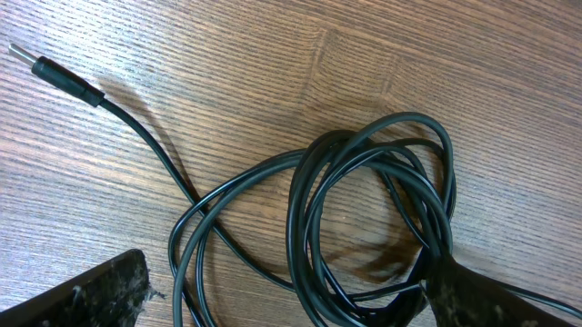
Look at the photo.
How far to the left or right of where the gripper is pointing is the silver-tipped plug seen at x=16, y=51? 11.0cm left
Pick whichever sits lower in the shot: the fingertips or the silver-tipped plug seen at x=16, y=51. The fingertips
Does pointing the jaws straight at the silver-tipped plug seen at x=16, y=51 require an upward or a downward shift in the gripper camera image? Up
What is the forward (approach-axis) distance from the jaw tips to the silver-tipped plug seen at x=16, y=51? 5.5cm
